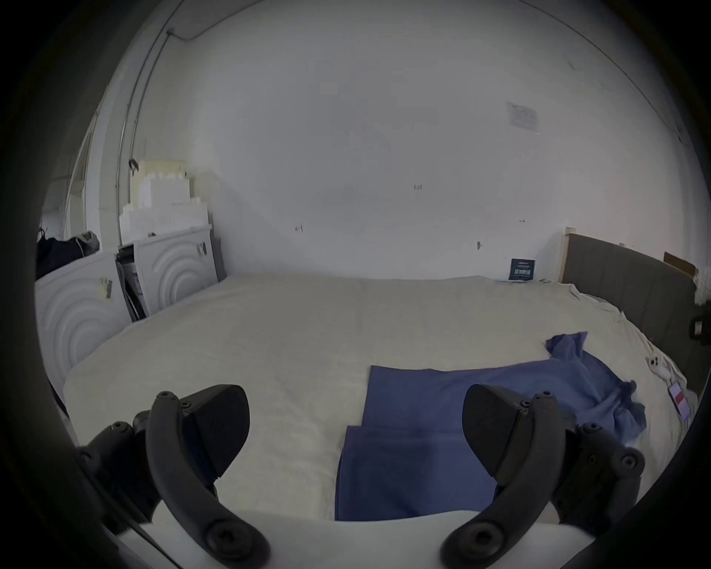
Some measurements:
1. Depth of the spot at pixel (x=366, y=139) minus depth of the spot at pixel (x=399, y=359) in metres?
In this image, the spot at pixel (x=366, y=139) is behind the spot at pixel (x=399, y=359) by roughly 0.458 meters.
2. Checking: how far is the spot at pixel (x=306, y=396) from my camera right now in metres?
The depth of the spot at pixel (x=306, y=396) is 0.350 meters.
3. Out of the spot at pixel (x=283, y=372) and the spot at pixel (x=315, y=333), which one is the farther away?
Of the spot at pixel (x=283, y=372) and the spot at pixel (x=315, y=333), the camera is farther from the spot at pixel (x=315, y=333).
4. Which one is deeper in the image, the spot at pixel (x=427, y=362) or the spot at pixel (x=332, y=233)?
Given the spot at pixel (x=332, y=233) and the spot at pixel (x=427, y=362), the farther one from the lens is the spot at pixel (x=332, y=233).
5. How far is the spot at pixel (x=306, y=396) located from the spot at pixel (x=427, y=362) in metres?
The spot at pixel (x=306, y=396) and the spot at pixel (x=427, y=362) sit about 0.266 meters from each other.
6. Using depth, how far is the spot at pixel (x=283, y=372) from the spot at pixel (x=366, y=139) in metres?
Measured in 3D, the distance from the spot at pixel (x=283, y=372) to the spot at pixel (x=366, y=139) is 1.076 meters.
